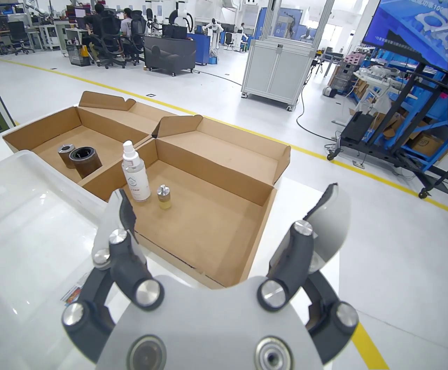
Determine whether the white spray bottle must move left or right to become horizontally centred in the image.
Right
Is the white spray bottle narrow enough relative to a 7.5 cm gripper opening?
Yes
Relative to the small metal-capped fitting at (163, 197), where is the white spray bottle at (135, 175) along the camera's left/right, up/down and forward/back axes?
Left by 4.6 cm, then up by 4.5 cm, then back by 2.2 cm
